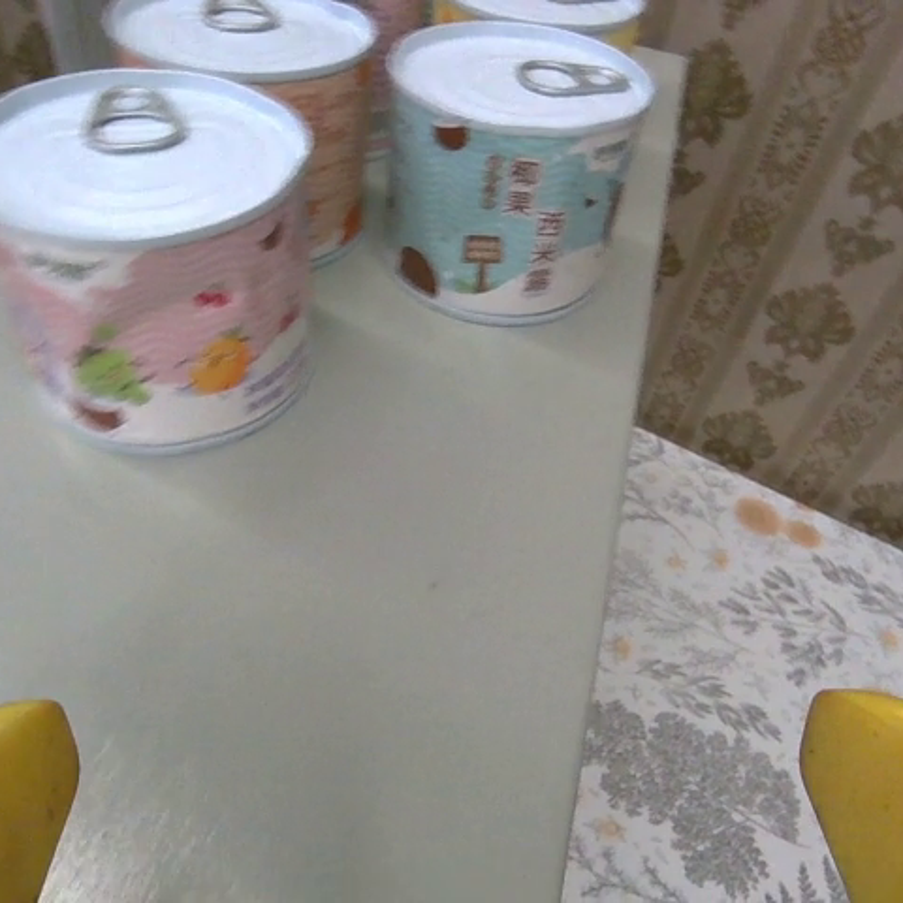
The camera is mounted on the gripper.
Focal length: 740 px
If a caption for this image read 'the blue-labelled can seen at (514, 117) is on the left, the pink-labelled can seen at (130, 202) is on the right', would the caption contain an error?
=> yes
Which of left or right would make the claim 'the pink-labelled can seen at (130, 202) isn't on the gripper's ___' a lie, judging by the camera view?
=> left
